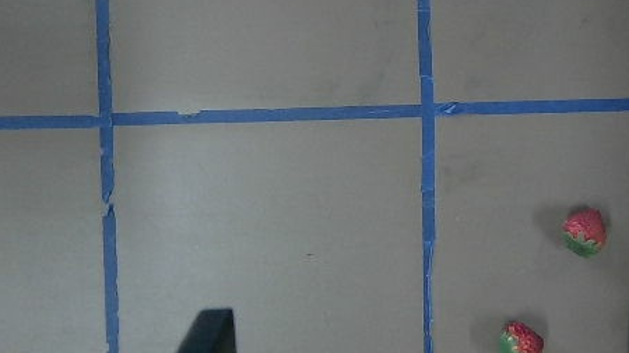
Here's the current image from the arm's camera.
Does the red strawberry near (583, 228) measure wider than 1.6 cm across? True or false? true
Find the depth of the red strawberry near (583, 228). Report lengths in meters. 0.482
